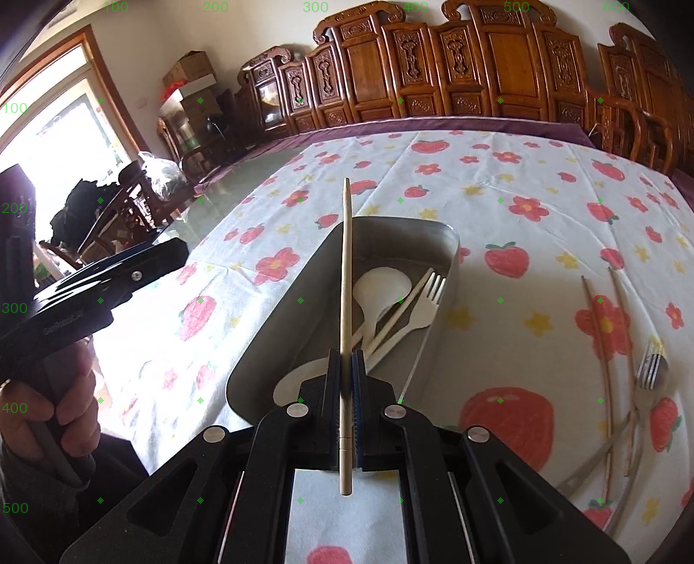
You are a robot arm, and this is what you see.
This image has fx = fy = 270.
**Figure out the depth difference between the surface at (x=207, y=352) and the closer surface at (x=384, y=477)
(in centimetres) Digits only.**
13

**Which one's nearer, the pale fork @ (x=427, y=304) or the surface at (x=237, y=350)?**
pale fork @ (x=427, y=304)

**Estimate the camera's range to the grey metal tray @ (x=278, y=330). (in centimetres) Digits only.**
22

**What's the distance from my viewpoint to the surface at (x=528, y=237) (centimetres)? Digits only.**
24

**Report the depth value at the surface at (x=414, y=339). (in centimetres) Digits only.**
21

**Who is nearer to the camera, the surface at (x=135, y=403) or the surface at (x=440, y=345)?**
surface at (x=440, y=345)

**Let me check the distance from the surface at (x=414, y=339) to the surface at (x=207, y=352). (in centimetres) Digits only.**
23

